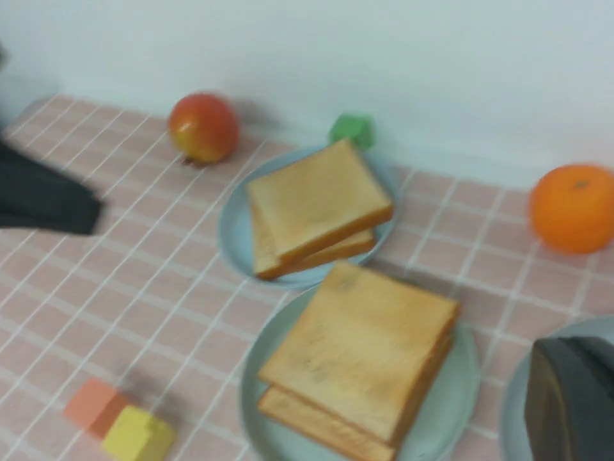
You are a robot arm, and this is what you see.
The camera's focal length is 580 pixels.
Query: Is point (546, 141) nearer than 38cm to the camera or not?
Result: no
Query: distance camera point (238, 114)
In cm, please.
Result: 74.4cm or so.
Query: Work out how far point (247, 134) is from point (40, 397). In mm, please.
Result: ~370mm
